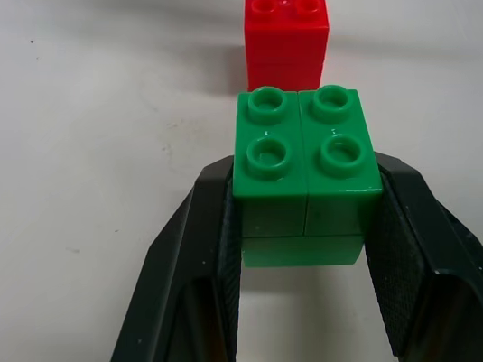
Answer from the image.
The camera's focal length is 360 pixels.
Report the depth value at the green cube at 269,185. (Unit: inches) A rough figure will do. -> 3 inches.
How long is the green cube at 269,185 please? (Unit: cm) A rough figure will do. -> 4 centimetres.
